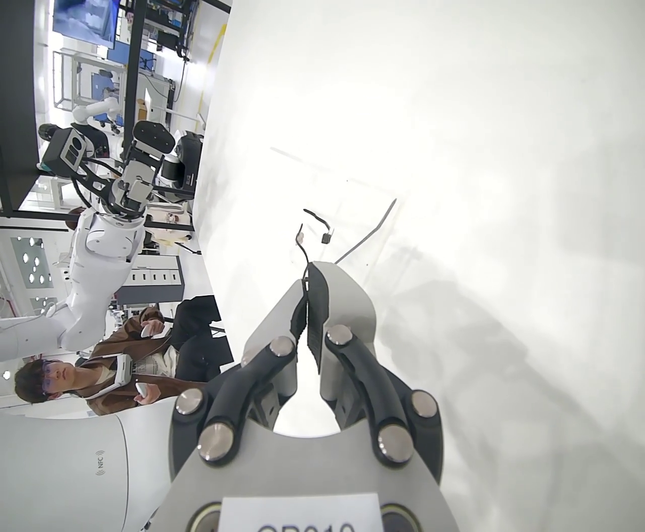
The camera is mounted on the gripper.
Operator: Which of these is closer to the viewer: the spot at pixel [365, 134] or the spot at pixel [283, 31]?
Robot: the spot at pixel [365, 134]
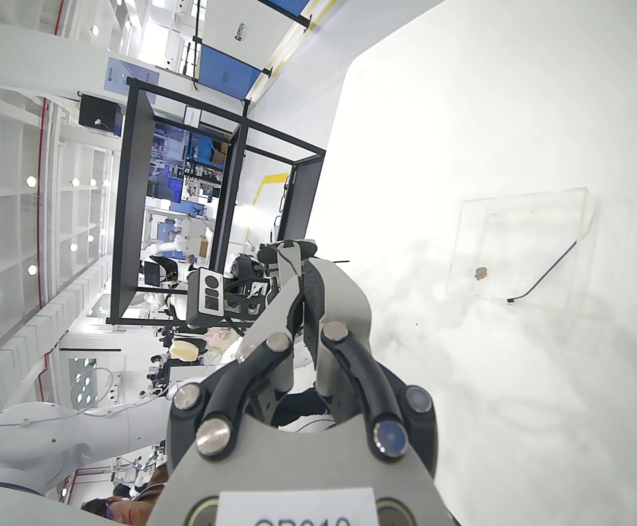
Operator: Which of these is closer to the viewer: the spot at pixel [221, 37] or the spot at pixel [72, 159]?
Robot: the spot at pixel [221, 37]
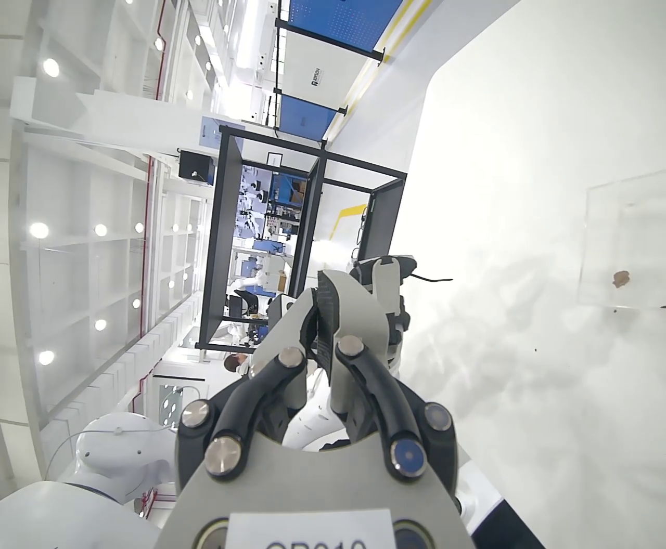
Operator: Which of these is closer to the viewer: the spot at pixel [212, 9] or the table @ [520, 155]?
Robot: the table @ [520, 155]
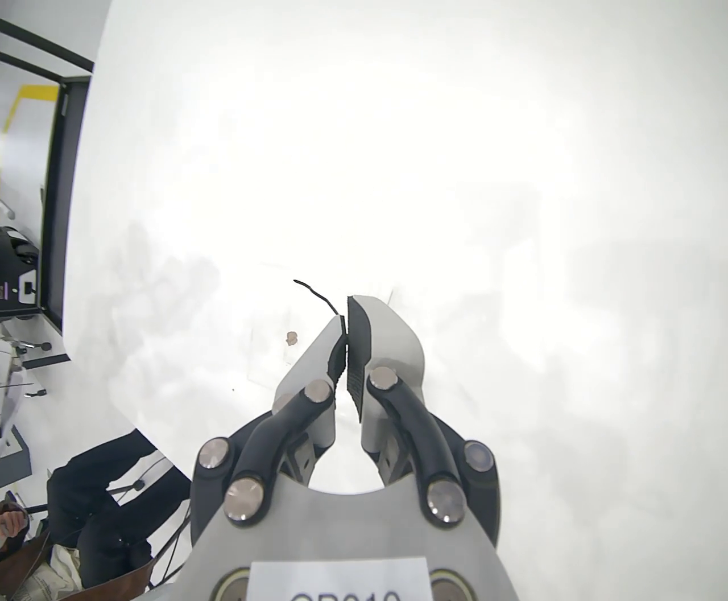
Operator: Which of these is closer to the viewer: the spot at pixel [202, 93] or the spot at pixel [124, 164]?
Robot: the spot at pixel [202, 93]
